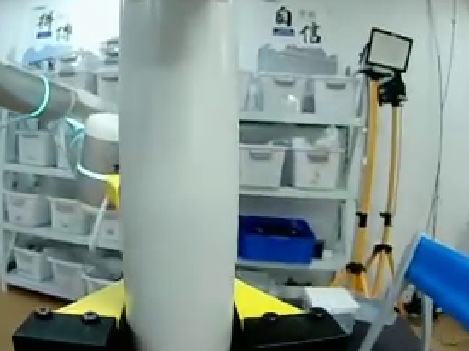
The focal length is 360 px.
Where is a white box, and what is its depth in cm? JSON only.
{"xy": [261, 161], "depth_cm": 191.8}
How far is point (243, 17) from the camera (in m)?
2.56
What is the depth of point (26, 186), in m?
2.81
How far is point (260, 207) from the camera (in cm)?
253.2
